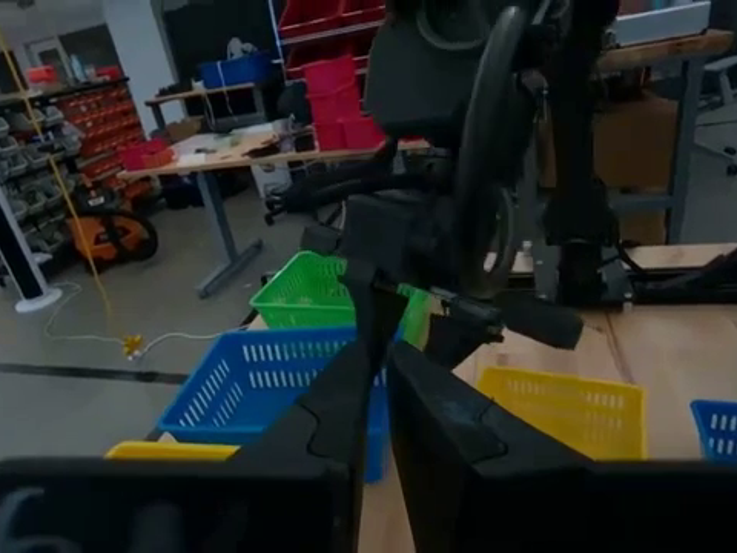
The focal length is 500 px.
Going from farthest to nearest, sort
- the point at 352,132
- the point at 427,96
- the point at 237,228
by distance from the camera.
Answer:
the point at 237,228 > the point at 352,132 > the point at 427,96

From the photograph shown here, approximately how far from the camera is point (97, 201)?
3.533m

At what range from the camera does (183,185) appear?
4466 millimetres

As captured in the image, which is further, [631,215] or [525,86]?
[631,215]

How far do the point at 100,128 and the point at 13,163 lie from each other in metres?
1.060

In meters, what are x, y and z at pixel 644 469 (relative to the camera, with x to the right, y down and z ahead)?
(0.020, 0.014, 0.037)

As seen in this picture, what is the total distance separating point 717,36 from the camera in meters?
1.870

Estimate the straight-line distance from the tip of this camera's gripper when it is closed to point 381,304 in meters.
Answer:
0.219

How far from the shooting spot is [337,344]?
37.7cm

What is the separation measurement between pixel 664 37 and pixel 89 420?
8.955 ft

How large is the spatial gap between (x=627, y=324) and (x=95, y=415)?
2076 millimetres

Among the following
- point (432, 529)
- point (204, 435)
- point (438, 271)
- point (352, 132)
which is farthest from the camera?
point (352, 132)

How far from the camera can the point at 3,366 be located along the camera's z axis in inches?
97.97

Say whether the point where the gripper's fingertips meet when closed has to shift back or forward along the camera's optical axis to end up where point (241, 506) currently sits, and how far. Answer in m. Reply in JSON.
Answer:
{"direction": "back", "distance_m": 0.076}

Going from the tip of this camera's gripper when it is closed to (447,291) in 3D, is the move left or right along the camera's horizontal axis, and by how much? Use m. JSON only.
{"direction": "right", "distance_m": 0.039}

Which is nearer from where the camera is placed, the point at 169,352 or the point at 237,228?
the point at 169,352

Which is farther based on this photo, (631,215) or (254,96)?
(254,96)

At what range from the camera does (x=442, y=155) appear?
0.265 meters

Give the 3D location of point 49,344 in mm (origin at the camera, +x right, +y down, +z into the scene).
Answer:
(-1762, 377, 2625)

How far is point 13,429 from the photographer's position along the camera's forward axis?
2004mm

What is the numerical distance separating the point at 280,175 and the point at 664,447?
3912 millimetres

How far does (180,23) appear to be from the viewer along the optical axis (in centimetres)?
470.6

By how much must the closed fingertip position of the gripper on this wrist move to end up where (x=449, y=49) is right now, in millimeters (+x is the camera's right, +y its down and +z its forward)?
(32, -123, 118)

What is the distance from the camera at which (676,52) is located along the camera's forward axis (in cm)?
191.2

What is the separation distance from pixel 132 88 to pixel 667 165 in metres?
4.809

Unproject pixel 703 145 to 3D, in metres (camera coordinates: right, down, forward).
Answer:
(2.388, -0.937, 3.671)

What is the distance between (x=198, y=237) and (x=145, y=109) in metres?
2.080
